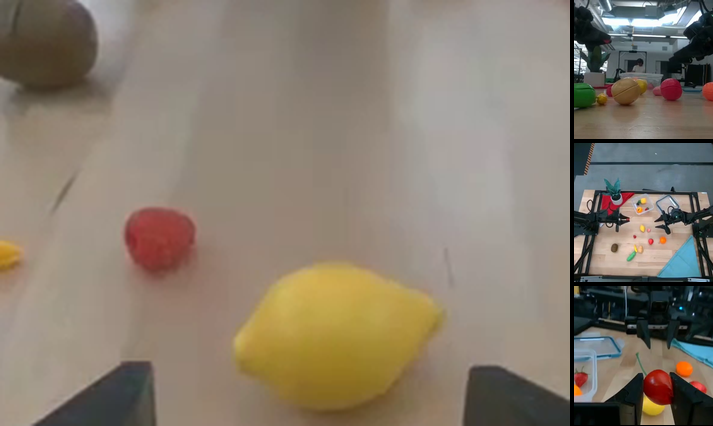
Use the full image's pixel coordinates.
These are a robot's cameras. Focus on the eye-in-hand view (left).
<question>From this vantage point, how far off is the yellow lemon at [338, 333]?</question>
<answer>22 cm</answer>
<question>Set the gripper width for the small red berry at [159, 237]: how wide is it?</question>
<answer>3 cm</answer>
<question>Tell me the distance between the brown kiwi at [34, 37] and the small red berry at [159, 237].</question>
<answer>17 cm</answer>
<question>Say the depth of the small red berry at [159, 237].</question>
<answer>30 cm</answer>
